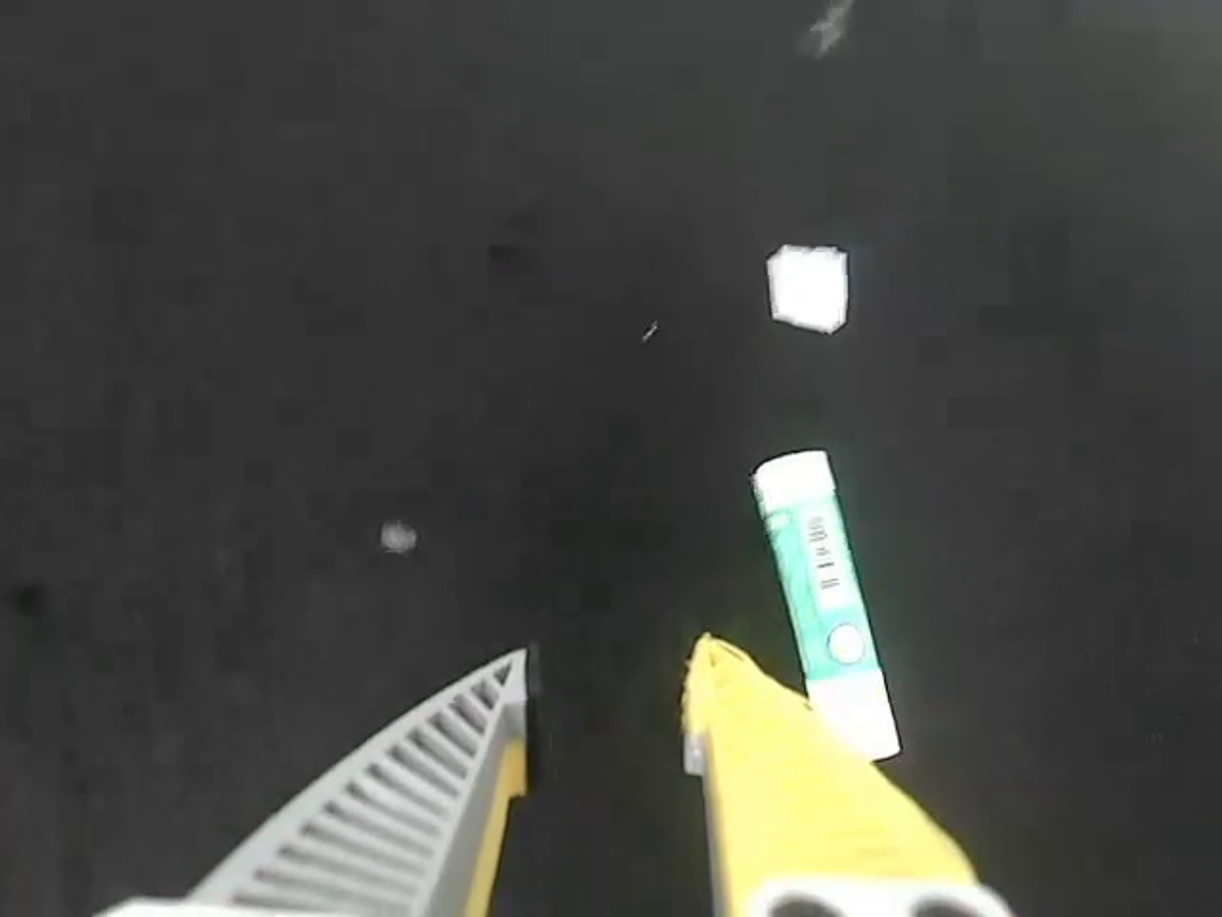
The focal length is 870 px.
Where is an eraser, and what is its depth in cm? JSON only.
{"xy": [806, 287], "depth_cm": 28.0}
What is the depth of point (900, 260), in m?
0.292
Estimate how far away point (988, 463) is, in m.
0.285
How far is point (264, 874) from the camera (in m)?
0.084
